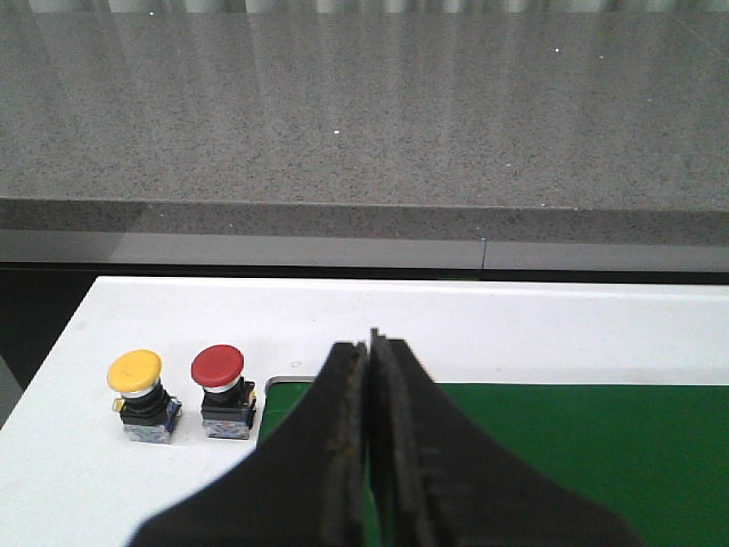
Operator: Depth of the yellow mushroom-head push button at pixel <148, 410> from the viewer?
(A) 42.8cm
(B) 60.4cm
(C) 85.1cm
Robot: A
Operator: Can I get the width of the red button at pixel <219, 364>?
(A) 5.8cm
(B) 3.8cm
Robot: B
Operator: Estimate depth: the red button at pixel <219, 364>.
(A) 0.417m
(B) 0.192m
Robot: A
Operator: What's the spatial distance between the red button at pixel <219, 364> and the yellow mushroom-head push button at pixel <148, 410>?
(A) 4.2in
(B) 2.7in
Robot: B
